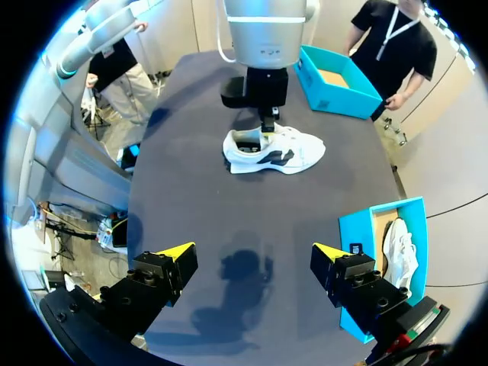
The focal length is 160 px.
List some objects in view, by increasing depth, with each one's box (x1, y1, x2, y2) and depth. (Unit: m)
white sneaker: [223, 124, 326, 175]; 0.393 m
blue cardboard box: [294, 45, 382, 119]; 0.448 m

